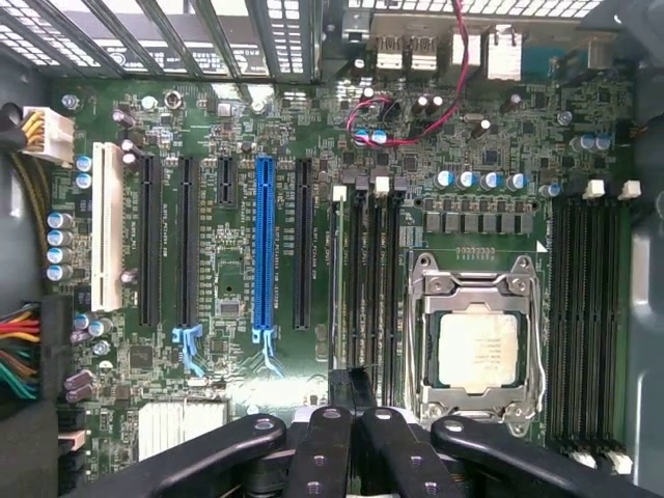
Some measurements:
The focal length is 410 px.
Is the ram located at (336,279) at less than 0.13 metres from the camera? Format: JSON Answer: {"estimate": false}
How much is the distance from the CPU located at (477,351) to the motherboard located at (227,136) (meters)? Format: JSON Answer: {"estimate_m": 0.179}
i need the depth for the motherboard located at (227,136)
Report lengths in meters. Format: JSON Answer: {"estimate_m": 0.221}
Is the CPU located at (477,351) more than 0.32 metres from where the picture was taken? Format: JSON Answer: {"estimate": false}
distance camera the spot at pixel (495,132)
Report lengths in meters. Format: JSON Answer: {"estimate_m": 0.227}
